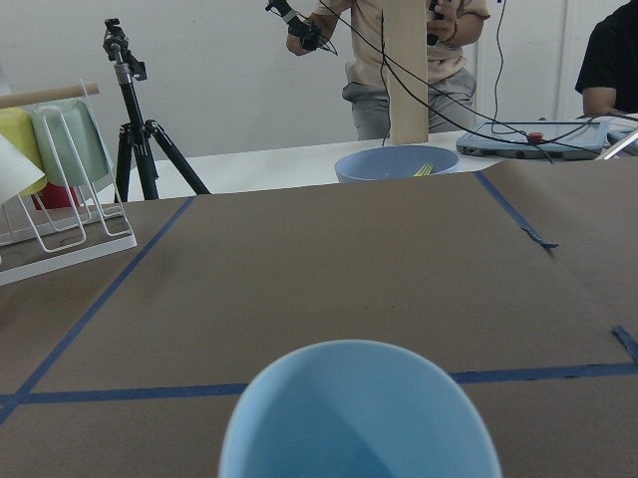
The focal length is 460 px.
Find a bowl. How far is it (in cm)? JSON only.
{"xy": [391, 161], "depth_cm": 81.8}
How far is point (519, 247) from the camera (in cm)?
42.4
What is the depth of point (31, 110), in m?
0.486
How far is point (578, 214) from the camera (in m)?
0.473
